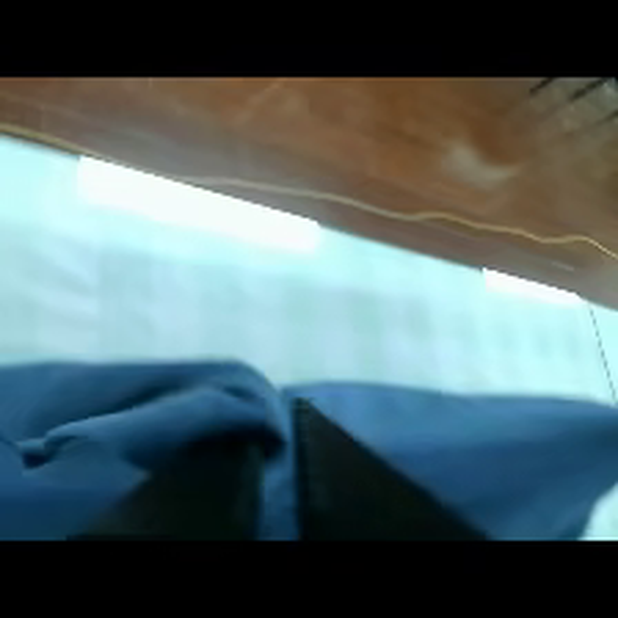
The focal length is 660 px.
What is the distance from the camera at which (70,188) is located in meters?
0.43

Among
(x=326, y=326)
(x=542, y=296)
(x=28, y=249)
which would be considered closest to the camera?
(x=28, y=249)

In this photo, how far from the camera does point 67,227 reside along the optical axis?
0.42m

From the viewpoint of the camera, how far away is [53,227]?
41.5cm

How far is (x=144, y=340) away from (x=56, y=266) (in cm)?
7.2

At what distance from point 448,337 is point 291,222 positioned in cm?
20.8

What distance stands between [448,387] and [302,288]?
184 millimetres

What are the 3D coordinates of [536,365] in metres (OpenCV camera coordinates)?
(0.278, 0.051, 0.742)

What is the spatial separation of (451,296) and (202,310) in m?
0.31

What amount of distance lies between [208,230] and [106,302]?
110 mm

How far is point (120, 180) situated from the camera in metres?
0.46

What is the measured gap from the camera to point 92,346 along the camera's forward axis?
40.6cm

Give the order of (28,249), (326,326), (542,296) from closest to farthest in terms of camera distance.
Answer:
(28,249)
(326,326)
(542,296)

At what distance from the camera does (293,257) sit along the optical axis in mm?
549

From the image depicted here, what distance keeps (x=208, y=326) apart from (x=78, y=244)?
104 millimetres

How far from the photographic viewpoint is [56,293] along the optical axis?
0.40 meters

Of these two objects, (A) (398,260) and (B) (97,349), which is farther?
(A) (398,260)

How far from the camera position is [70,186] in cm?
43.3

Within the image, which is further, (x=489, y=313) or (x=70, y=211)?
(x=489, y=313)

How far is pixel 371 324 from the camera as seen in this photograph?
0.58 metres

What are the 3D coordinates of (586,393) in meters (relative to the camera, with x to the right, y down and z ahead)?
(0.358, 0.088, 0.795)

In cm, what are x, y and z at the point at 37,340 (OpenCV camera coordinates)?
(-14.5, 1.2, 38.4)

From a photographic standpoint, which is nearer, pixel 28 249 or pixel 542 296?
pixel 28 249
